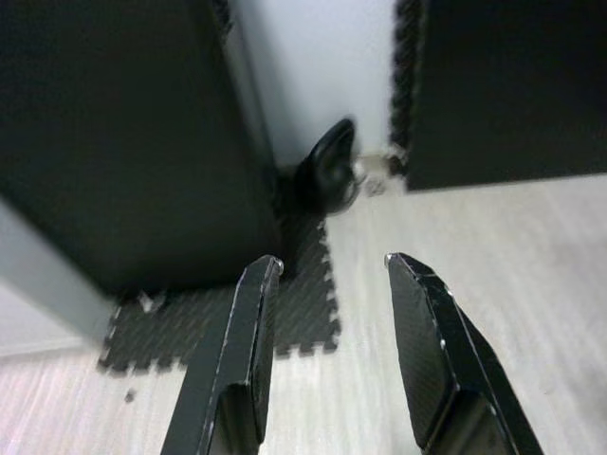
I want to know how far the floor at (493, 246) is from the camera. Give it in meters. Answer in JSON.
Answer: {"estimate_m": 0.961}
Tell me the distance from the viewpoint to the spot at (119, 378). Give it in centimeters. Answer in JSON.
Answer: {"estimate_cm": 85.1}
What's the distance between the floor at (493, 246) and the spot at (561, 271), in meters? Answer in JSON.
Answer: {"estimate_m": 0.155}
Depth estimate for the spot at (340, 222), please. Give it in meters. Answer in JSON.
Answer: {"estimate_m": 1.063}
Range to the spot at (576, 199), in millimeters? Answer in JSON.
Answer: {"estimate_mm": 1023}
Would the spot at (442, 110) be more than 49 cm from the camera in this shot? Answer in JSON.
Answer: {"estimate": true}
